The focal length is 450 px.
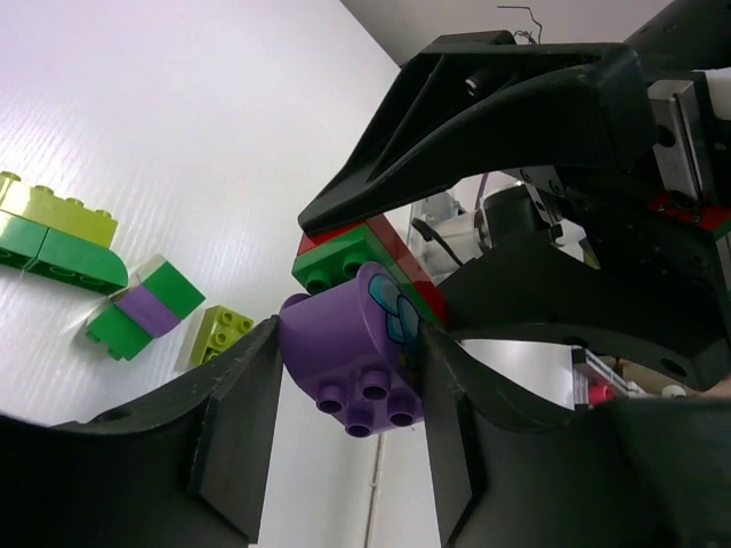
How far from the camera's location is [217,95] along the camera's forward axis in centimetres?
38.3

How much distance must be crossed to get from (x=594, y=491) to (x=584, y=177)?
134mm

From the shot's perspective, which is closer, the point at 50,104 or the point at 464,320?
the point at 464,320

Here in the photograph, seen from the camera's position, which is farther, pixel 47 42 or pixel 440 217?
pixel 440 217

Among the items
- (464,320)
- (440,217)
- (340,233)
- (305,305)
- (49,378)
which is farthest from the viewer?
(440,217)

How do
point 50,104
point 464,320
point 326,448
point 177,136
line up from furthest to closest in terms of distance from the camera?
point 326,448
point 177,136
point 50,104
point 464,320

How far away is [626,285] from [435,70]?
0.326 ft

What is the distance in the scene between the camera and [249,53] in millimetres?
420

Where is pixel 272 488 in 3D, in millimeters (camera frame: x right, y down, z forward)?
(-19, 41, 85)

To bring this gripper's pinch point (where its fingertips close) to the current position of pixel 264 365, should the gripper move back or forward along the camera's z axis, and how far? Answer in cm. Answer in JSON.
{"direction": "back", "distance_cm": 4.7}

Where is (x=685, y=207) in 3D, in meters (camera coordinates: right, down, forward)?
(0.081, -0.017, 0.114)

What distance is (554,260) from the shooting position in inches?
7.22

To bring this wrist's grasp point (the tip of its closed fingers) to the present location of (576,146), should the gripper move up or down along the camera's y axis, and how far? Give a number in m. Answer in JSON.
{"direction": "up", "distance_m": 0.047}

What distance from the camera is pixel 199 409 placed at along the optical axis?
0.250 ft

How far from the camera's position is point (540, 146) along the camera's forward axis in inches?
4.14

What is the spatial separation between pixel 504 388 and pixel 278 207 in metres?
0.351

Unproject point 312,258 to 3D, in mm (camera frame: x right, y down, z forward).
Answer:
(-20, -5, 158)

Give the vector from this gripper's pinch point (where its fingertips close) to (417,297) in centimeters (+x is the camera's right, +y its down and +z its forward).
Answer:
(2.5, -1.0, 2.2)

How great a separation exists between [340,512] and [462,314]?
28.3 centimetres

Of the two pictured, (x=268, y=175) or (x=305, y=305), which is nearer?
(x=305, y=305)

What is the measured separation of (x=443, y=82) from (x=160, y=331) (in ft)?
0.692

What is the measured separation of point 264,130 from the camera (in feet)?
1.360

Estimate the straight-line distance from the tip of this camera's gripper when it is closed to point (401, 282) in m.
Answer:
0.027

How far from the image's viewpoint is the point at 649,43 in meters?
0.131

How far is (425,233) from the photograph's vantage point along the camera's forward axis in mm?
535

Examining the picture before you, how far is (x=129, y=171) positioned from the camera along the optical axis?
1.031ft

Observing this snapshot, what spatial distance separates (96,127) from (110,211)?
0.060 meters
